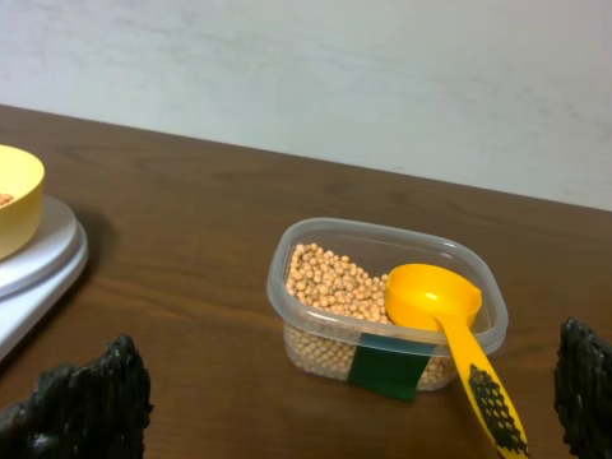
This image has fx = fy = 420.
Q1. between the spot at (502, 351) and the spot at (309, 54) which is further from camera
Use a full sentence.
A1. In this photo, of the spot at (502, 351) and the spot at (309, 54), the more distant one is the spot at (309, 54).

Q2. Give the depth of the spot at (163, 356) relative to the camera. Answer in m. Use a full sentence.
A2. Seen from the camera, the spot at (163, 356) lies at a depth of 0.29m.

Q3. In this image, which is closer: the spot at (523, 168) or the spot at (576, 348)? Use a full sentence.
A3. In the comparison between the spot at (523, 168) and the spot at (576, 348), the closer to the camera is the spot at (576, 348).

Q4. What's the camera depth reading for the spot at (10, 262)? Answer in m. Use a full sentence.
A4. The image puts the spot at (10, 262) at a depth of 0.29m.

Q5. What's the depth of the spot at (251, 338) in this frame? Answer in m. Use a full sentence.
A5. The depth at the spot at (251, 338) is 0.31m.

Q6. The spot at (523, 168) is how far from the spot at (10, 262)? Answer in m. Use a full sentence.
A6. Between the spot at (10, 262) and the spot at (523, 168), the distance is 0.62m.

